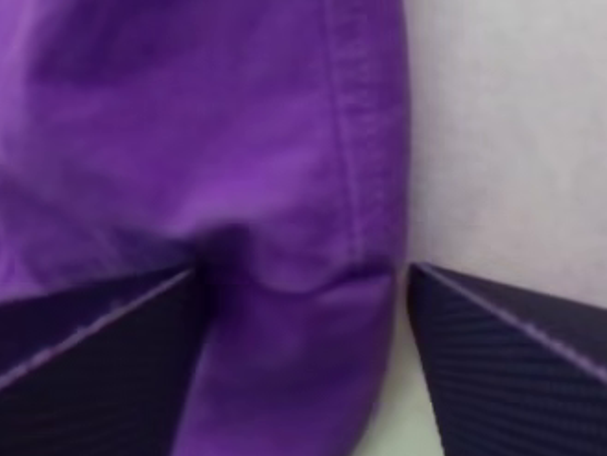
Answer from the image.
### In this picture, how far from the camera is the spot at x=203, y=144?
11.0 cm from the camera.

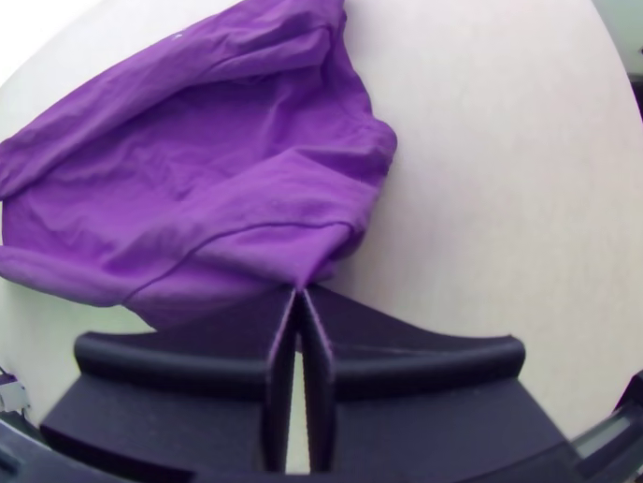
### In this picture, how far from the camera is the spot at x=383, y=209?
22.9 cm from the camera.

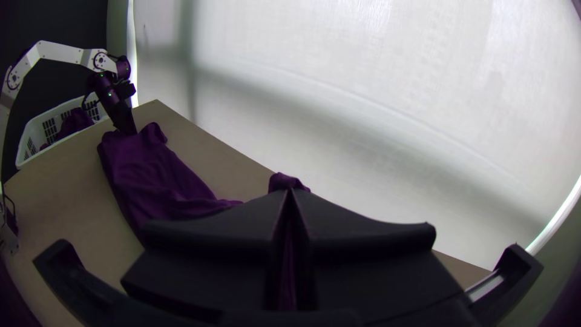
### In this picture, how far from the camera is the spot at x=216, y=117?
61.6 cm from the camera.

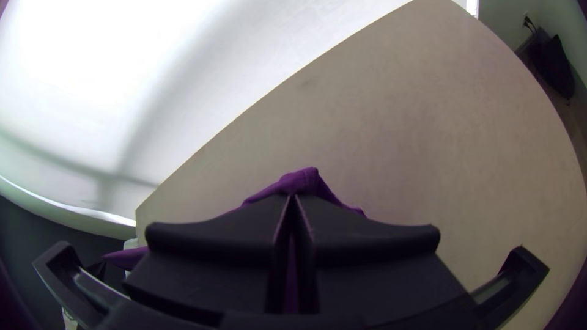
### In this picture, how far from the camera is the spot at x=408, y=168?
21.4 cm from the camera.

